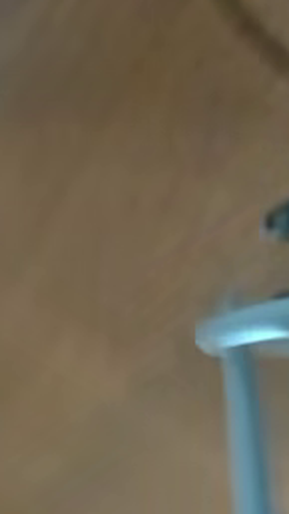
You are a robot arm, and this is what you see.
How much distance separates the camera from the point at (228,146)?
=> 41.1cm
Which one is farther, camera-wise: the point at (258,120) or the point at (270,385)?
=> the point at (270,385)
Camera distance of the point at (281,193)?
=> 41.8cm
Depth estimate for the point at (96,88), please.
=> 42.1cm
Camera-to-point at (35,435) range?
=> 70.2cm
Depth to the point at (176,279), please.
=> 49.3cm
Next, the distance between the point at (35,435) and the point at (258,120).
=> 45.6cm
